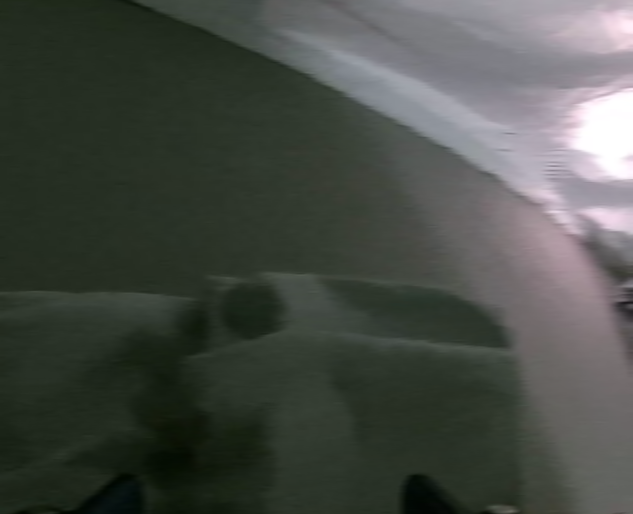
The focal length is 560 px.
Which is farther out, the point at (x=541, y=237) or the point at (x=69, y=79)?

point at (x=541, y=237)

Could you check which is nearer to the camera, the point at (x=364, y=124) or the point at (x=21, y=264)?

point at (x=21, y=264)

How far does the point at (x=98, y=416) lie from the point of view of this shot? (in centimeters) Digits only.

17.6

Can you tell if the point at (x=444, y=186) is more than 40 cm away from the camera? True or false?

True

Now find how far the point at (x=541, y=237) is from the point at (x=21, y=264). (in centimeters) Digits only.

60.2

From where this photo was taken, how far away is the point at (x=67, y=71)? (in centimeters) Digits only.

30.8

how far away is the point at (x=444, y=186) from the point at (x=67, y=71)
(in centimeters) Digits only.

36.2

